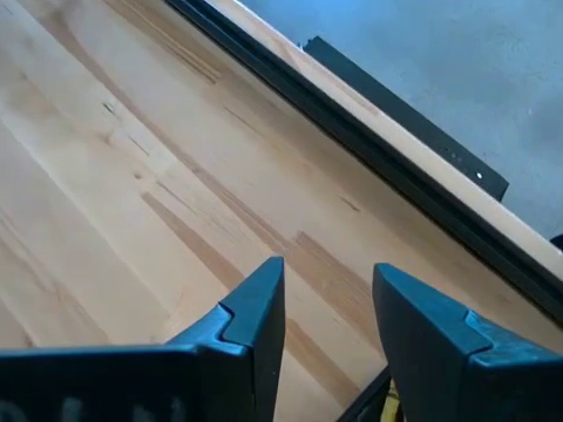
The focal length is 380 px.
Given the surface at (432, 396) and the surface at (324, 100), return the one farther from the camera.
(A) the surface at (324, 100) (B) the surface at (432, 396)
A
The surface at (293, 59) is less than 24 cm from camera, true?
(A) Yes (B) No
B
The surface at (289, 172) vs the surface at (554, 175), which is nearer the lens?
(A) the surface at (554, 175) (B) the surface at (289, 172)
B
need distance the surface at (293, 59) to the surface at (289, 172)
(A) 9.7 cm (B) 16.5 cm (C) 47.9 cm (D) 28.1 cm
A
